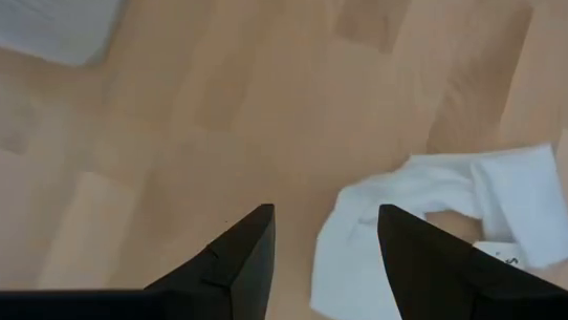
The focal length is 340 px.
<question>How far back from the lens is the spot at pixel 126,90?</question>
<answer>approximately 9.4 inches</answer>
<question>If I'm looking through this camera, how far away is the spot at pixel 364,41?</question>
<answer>approximately 9.3 inches</answer>
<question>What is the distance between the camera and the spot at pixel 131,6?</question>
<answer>approximately 9.6 inches</answer>
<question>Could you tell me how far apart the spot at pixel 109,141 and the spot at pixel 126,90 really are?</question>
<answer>approximately 1.4 inches</answer>
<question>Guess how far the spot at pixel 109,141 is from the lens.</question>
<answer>approximately 9.4 inches</answer>
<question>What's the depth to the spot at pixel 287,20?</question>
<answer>approximately 9.4 inches</answer>
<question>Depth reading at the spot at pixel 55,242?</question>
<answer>approximately 9.2 inches</answer>
